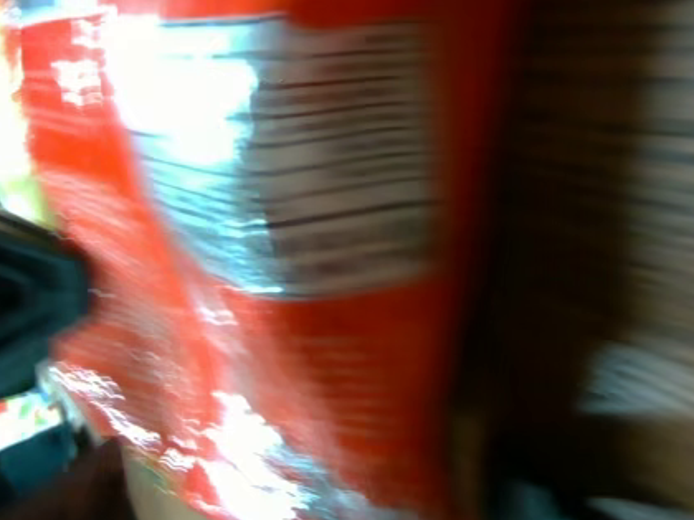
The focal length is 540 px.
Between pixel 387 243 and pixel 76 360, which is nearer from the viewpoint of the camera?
pixel 387 243

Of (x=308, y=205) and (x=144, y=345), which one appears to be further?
(x=144, y=345)

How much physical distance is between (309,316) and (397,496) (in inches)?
1.18

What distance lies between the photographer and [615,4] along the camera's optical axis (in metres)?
0.064

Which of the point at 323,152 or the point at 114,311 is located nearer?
the point at 323,152

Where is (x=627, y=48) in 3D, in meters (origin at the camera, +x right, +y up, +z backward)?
(0.032, 0.024, -0.064)

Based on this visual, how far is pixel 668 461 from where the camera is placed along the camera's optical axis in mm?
72

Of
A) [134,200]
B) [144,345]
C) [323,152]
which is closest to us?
[323,152]

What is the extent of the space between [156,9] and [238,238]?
0.097 feet

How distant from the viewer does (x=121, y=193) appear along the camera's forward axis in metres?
0.085

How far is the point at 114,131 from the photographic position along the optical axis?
0.256ft

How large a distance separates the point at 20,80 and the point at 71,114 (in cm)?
1.7

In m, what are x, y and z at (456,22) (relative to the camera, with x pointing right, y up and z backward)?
(0.012, 0.026, -0.061)

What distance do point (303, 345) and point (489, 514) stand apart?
4.7cm

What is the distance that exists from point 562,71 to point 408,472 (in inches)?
2.26

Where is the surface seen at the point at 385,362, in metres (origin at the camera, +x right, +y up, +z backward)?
(0.005, -0.014, -0.071)

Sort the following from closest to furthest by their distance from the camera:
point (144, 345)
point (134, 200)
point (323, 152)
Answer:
point (323, 152), point (134, 200), point (144, 345)

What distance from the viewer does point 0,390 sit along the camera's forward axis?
12.2 centimetres

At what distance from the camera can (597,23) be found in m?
0.066

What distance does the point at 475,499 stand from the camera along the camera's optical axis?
8.7 centimetres

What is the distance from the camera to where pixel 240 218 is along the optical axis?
6.7cm

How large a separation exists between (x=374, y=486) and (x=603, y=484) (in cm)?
3.4

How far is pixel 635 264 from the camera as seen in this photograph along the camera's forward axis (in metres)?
0.069
